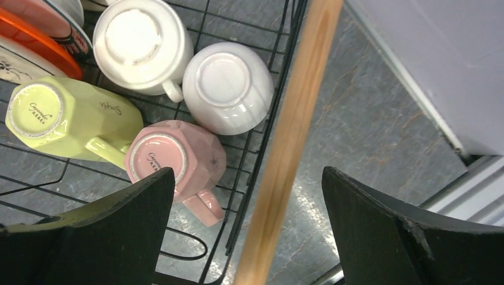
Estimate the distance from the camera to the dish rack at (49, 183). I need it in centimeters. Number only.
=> 35.0
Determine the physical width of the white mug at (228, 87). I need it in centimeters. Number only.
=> 9.9
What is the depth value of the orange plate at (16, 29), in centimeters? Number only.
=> 24.0
